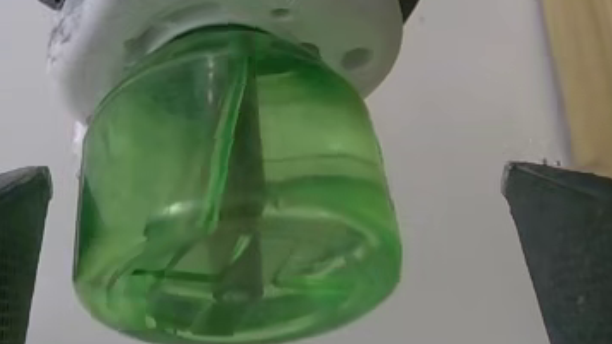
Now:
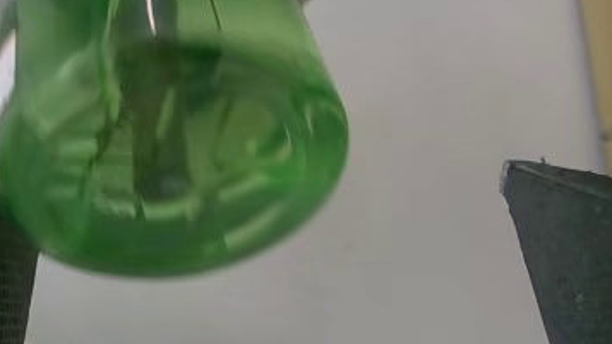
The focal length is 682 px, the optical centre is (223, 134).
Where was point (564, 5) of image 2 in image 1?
[533, 42]
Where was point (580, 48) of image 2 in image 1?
[549, 85]
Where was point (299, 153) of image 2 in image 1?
moved
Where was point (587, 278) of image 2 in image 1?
on the gripper
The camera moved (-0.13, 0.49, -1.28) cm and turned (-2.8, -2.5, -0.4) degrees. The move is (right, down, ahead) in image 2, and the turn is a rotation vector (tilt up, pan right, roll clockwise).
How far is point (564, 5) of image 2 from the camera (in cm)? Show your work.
Match in image 1: (533, 42)
Lens distortion: small
Corrected for the turn = (533, 42) rotated by (2.8, 2.5, 0.4) degrees = (573, 8)
Shift in x = 573 - 564 = 9 px, too small to triangulate
Depth ≈ 48.9 cm
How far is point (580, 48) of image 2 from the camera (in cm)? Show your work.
Match in image 1: (549, 85)
Lens distortion: small
Corrected for the turn = (549, 85) rotated by (2.8, 2.5, 0.4) degrees = (588, 52)
Shift in x = 588 - 580 = 8 px, too small to triangulate
Depth ≈ 46.5 cm
